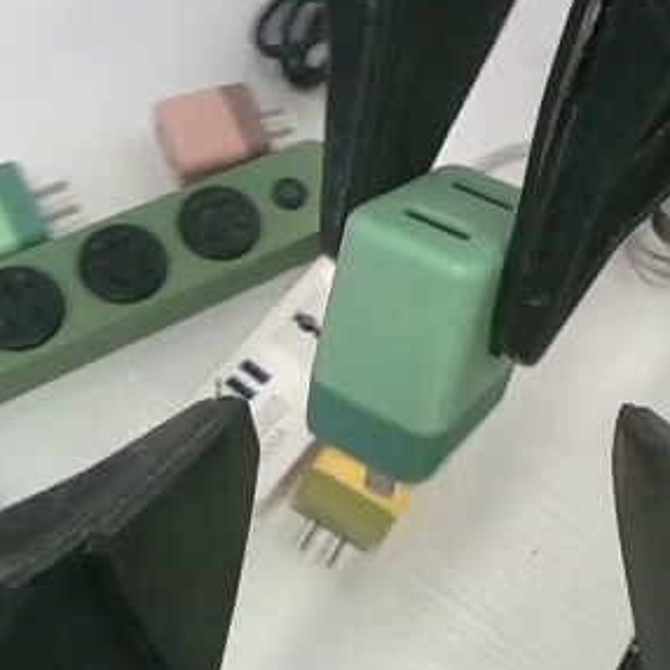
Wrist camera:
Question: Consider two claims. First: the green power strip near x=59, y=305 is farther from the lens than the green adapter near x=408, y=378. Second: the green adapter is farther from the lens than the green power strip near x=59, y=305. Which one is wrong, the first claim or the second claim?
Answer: the second claim

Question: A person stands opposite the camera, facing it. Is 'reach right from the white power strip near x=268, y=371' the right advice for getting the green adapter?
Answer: no

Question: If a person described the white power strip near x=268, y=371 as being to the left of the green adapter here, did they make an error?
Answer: no

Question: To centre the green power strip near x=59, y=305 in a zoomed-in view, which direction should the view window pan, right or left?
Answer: left

